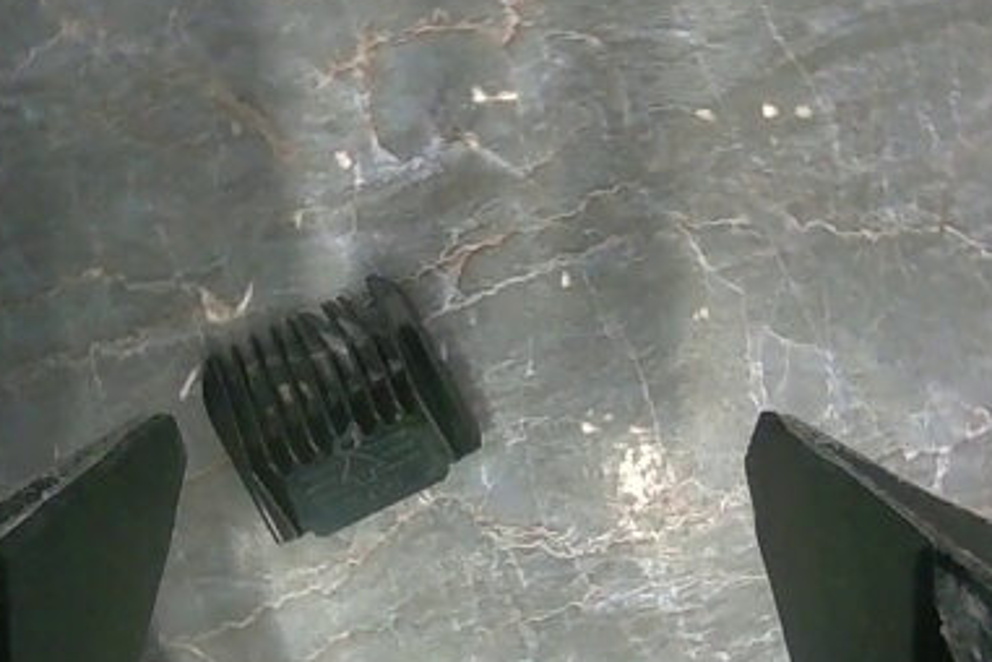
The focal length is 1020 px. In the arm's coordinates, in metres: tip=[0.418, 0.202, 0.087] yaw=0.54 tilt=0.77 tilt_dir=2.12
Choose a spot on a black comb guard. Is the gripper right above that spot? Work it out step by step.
Black comb guard: at (339, 415)
Going straight down, the gripper lands at: (468, 365)
Gap right in the picture ≈ -0.026 m
Gap up in the picture ≈ -0.009 m
Picture right, in the arm's axes = (cos(yaw), sin(yaw)) = (cos(0.54), sin(0.54)) = (0.858, 0.514)
Picture up, in the arm's axes = (-sin(yaw), cos(yaw)) = (-0.514, 0.858)
Move = gap right × picture right + gap up × picture up = -0.026 × (0.858, 0.514) + (-0.009) × (-0.514, 0.858) = (-0.018, -0.021) m
New position = tip + move = (0.418, 0.202) + (-0.018, -0.021) = (0.400, 0.181) m
Distance to move = √((-0.018)² + (-0.021)²) = 0.028 m
Lined up (within 0.02 m)? 0.028 ≥ 0.02, so no
